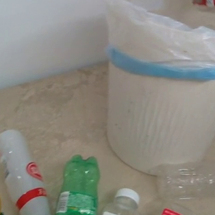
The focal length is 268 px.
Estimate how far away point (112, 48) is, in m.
0.42
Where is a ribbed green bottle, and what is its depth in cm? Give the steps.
Pixel: (76, 198)
Opposite edges: (58, 202), (97, 205)
Apparent size = sqrt((97 - 58)**2 + (205 - 202)**2) = 39 px
Physical size ~ 5.8 cm
Depth = focal length * physical size / apparent size = 268 * 5.8 / 39 = 39.9 cm
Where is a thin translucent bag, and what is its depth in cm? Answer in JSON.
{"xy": [178, 37], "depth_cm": 31.9}
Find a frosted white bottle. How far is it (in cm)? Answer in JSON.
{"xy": [20, 177], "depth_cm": 41.5}
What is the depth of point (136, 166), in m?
0.51
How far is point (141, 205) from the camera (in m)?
0.46
